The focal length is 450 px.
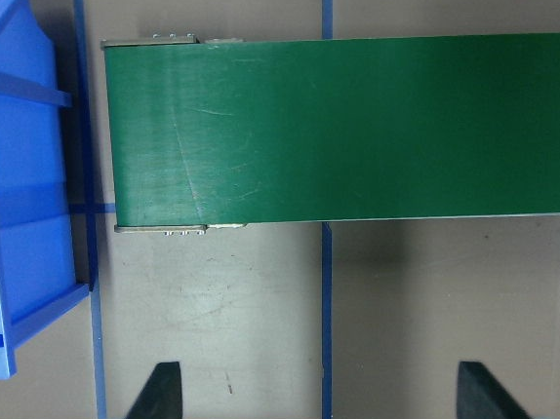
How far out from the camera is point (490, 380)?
0.422 ft

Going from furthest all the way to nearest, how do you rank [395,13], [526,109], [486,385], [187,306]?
[187,306], [395,13], [526,109], [486,385]

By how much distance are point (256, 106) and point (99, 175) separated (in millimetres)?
188

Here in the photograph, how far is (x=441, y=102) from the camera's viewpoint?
1.225 feet

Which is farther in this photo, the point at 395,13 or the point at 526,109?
the point at 395,13

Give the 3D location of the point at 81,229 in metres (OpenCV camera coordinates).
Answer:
(-0.203, 0.020, 0.466)

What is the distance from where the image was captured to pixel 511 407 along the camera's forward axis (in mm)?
114

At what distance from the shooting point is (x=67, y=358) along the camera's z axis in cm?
48.3

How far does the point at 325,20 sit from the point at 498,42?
15.7cm

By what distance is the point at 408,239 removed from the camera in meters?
0.46

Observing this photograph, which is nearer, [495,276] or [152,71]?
[152,71]

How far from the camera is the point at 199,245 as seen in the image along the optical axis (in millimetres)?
465

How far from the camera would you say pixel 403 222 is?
456 mm

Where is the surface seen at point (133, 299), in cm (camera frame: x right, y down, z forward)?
(-15.3, 9.4, 47.4)

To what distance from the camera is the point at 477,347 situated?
1.536 feet

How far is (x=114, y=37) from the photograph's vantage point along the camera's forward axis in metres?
0.44

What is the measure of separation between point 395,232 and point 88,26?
36.4 cm

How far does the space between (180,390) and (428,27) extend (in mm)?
409

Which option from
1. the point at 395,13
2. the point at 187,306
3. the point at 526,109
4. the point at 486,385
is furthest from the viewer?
the point at 187,306

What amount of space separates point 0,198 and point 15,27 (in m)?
0.14

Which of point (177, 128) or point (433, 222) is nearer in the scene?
point (177, 128)

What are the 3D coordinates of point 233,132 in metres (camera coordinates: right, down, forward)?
(-0.039, -0.065, 0.382)

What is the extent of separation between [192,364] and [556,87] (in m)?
0.43
